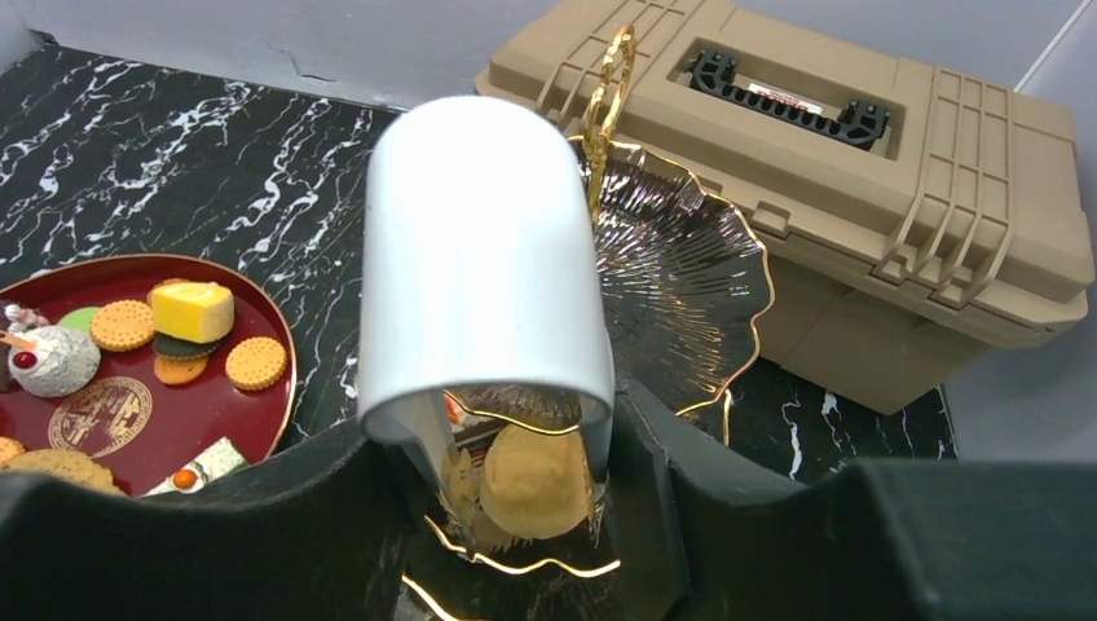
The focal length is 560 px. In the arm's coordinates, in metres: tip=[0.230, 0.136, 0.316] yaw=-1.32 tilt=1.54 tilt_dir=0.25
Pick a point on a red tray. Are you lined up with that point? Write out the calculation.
Red tray: pixel (158, 423)
Where the gripper would land if lowered straight down: (520, 382)
Gap right in the image ≈ -0.280 m
Gap up in the image ≈ 0.128 m (measured parallel to the ground, though from here the point appears below the landing spot)
Image right, in the arm's axes = (cos(yaw), sin(yaw)) = (cos(-1.32), sin(-1.32)) = (0.248, -0.969)
Image up, in the arm's axes = (-sin(yaw), cos(yaw)) = (0.969, 0.248)
Move = gap right * image right + gap up * image up = -0.280 * (0.248, -0.969) + 0.128 * (0.969, 0.248) = (0.055, 0.303) m
Goal = tip + move = (0.230, 0.136) + (0.055, 0.303) = (0.285, 0.439) m
Distance to move = sqrt(0.055^2 + 0.303^2) = 0.308 m
Lined up (within 0.02 m)? 0.308 >= 0.02, so no
